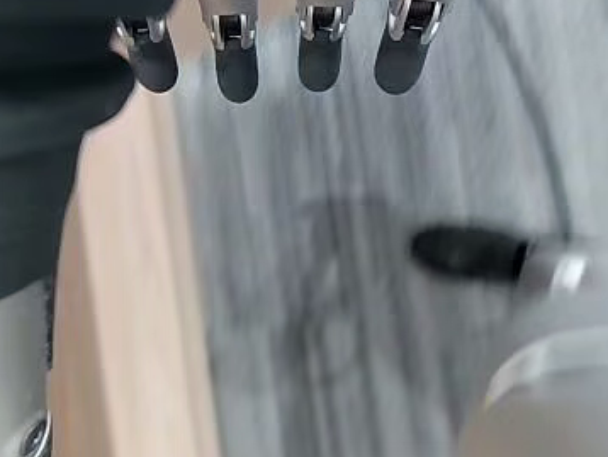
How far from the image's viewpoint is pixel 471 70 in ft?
2.031

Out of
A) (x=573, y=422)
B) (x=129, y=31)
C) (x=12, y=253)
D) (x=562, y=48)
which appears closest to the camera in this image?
(x=12, y=253)

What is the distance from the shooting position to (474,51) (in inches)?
24.28

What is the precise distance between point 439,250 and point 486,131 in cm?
13.9

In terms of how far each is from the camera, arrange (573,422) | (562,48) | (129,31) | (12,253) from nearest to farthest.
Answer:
(12,253) < (129,31) < (573,422) < (562,48)

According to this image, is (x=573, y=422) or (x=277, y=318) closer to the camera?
(x=573, y=422)

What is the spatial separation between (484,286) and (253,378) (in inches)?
11.47

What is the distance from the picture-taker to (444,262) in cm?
61.4

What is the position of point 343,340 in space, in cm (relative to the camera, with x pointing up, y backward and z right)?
(-13.2, -66.1, 4.4)

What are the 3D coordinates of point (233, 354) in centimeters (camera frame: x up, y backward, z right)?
(-16.0, -68.9, -9.1)

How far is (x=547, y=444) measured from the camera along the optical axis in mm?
178

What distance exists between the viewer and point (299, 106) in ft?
2.162

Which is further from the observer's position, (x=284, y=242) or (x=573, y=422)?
(x=284, y=242)

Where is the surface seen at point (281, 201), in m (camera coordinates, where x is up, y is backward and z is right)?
(0.034, -0.669, -0.030)

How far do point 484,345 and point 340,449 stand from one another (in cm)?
20.6

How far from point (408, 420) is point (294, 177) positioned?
307 millimetres

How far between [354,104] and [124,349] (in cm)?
40.7

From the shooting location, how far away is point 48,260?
5.9cm

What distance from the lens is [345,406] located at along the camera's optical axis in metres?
0.664

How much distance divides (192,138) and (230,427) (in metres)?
0.376

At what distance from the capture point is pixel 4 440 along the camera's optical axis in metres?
0.064

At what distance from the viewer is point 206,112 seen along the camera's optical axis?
68.3 centimetres

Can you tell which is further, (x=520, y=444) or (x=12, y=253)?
(x=520, y=444)
